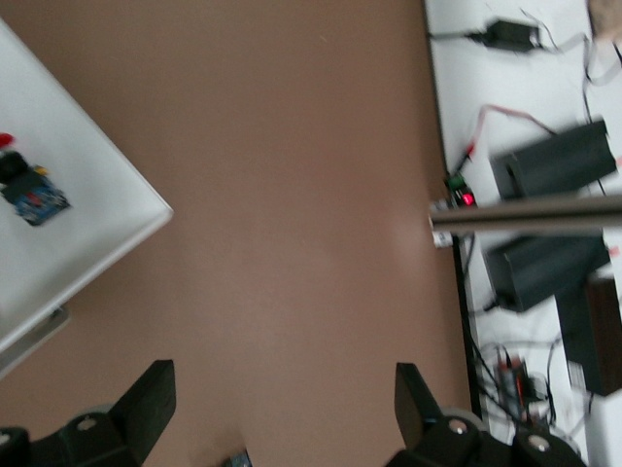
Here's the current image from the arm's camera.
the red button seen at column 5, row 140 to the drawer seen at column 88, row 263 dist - 13.2 cm
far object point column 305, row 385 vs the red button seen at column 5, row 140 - point column 305, row 385
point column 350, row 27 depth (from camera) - 60.6 cm
